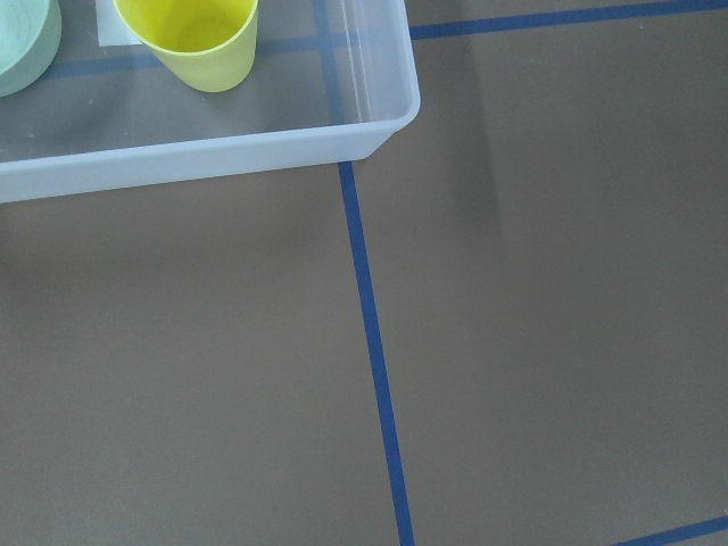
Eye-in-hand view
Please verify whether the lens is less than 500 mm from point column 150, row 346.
Yes.

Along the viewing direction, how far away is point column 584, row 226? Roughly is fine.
Around 389 mm.

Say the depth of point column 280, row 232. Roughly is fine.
Around 361 mm.

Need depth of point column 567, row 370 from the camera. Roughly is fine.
Around 383 mm.

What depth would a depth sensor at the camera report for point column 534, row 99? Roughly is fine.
Around 387 mm.

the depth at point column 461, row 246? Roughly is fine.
Around 377 mm.

